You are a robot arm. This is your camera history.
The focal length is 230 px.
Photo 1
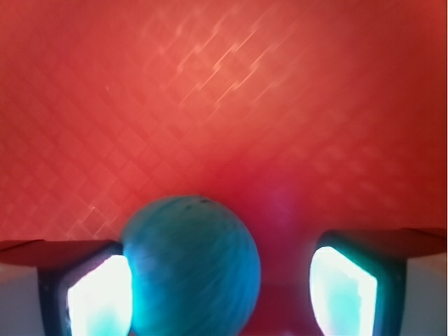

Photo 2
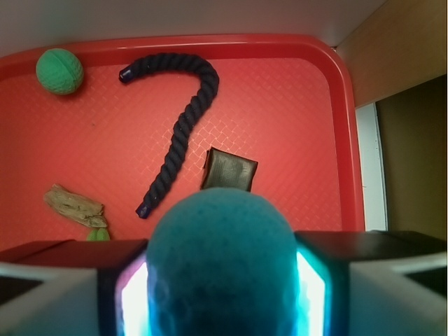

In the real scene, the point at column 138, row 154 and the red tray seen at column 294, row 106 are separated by 164 mm, point to point.
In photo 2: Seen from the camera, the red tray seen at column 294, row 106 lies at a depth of 236 mm.
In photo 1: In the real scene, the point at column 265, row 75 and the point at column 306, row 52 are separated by 15 mm, point to point.
